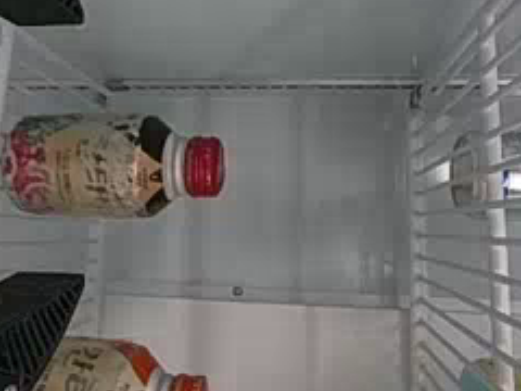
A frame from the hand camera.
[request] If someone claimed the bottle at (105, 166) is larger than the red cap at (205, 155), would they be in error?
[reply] no
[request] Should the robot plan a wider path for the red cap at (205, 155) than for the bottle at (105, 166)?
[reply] no
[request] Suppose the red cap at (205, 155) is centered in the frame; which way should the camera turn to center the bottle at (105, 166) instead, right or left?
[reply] left
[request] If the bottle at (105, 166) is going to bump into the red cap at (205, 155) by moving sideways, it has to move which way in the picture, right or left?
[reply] right
